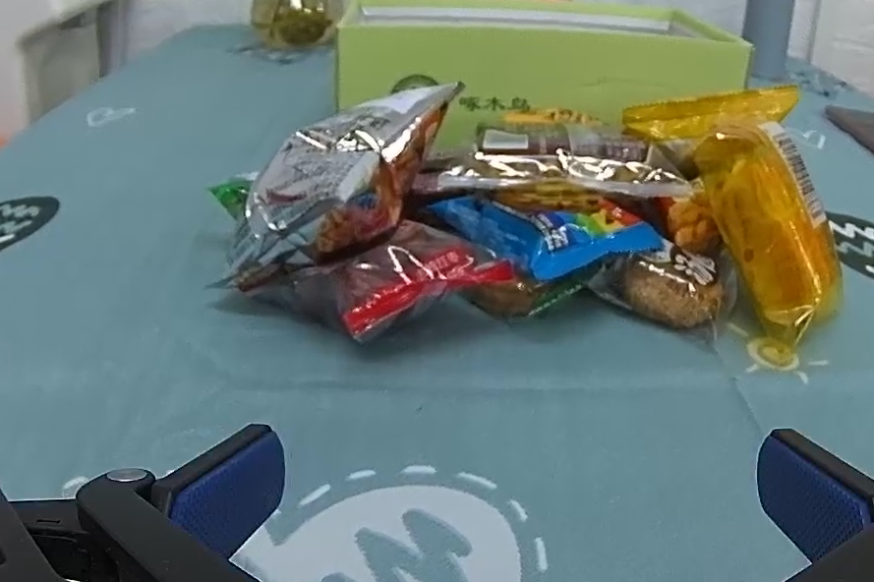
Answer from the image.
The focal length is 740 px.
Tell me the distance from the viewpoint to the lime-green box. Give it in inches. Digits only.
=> 18.1
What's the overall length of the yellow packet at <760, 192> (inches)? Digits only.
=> 3.8
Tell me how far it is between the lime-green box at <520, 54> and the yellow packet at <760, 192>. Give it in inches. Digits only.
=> 8.2
